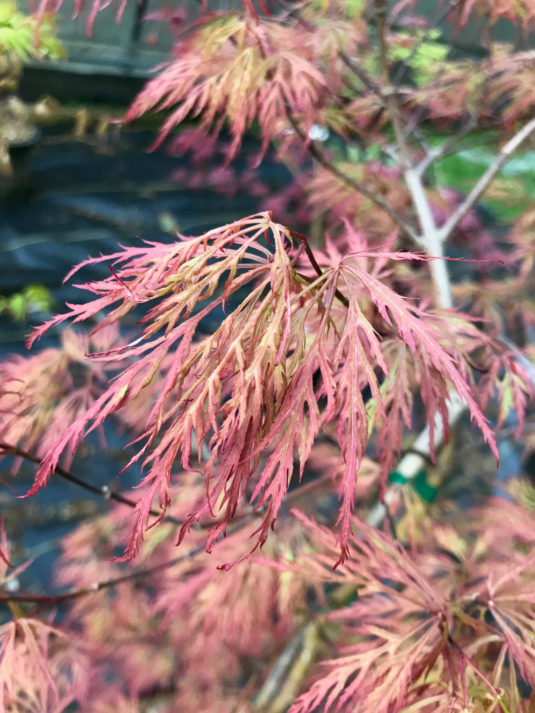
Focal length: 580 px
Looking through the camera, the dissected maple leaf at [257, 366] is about 11 cm away.
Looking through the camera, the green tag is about 24 cm away.
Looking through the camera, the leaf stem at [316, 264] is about 14 cm away.
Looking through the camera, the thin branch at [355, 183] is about 23 cm away.
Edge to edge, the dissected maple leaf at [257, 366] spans 9 cm.
